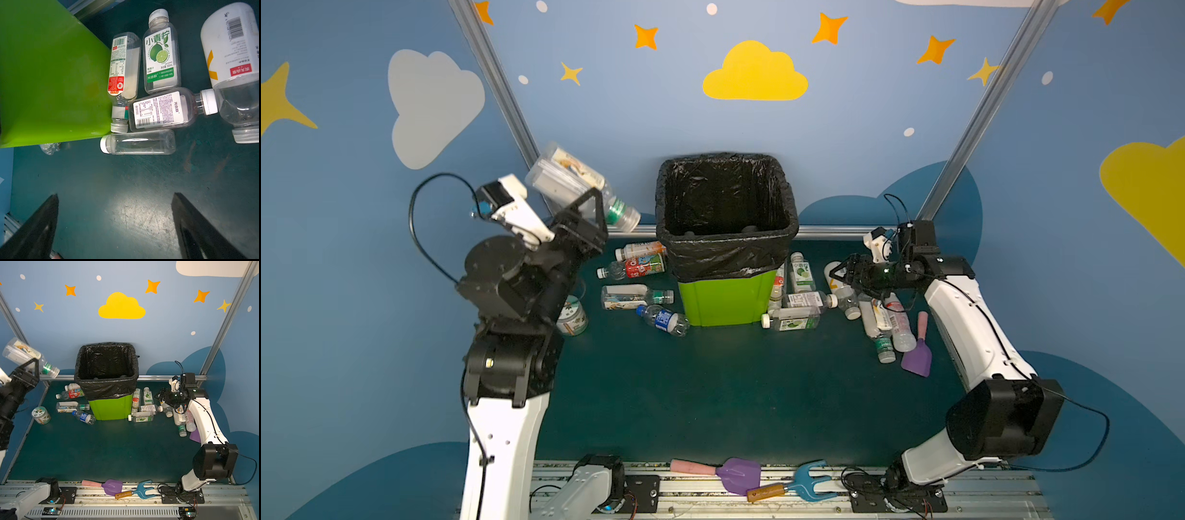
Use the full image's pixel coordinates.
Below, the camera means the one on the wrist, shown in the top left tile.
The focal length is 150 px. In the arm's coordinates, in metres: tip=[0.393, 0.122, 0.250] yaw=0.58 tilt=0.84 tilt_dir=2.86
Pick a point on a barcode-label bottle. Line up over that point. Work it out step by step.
Barcode-label bottle: pixel (161, 110)
Spot straight below the gripper: (181, 159)
Offset right in the picture ≈ -0.020 m
Offset up in the picture ≈ 0.087 m
Picture right, in the arm's axes = (cos(yaw), sin(yaw)) = (cos(0.58), sin(0.58)) = (0.836, 0.548)
Picture up, in the arm's axes = (-sin(yaw), cos(yaw)) = (-0.548, 0.836)
Move = offset right * picture right + offset up * picture up = -0.020 * (0.836, 0.548) + 0.087 * (-0.548, 0.836) = (-0.064, 0.062) m
New position = tip + move = (0.393, 0.122) + (-0.064, 0.062) = (0.329, 0.184) m
Distance to move = sqrt((-0.064)^2 + 0.062^2) = 0.089 m
Lined up before the move (within 0.02 m)? 0.089 >= 0.02, so no
